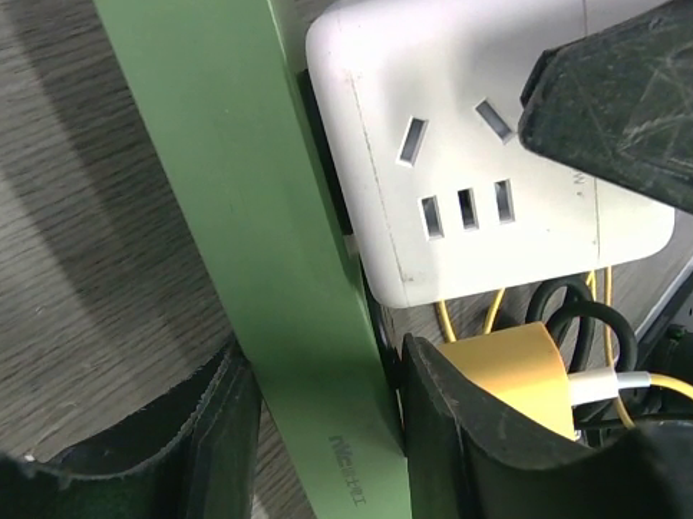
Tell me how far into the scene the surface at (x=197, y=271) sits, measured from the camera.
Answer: Depth: 157 mm.
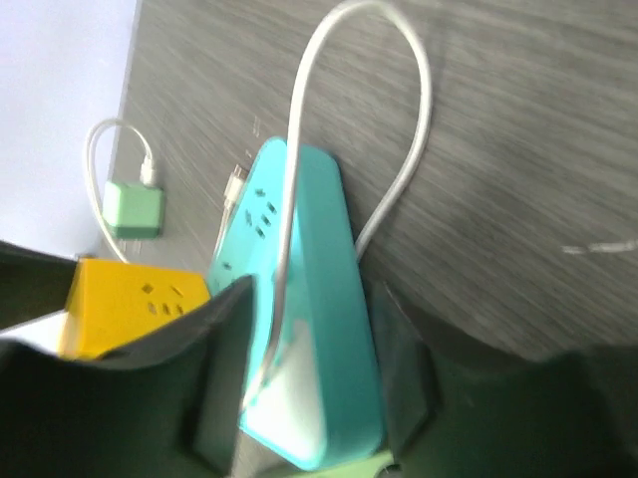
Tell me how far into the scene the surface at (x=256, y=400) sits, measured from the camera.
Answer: Depth: 162 mm.
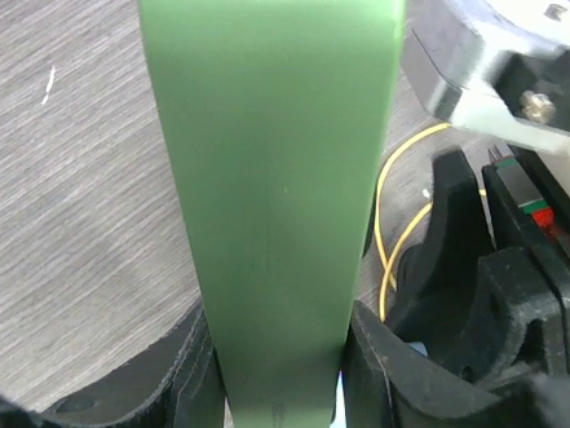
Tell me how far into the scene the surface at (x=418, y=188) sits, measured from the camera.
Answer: Depth: 329 mm.
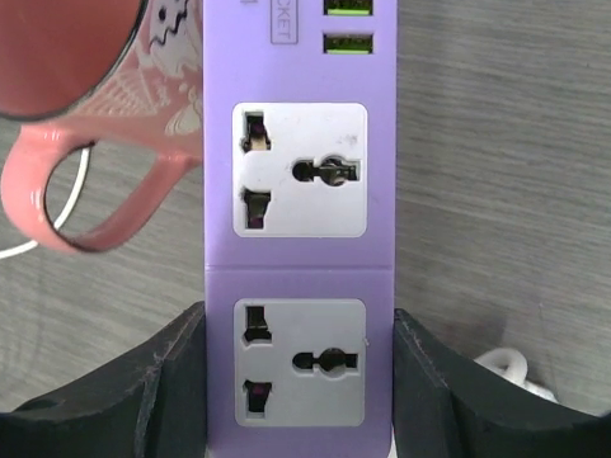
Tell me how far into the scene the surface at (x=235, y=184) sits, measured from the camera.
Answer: Depth: 124 mm.
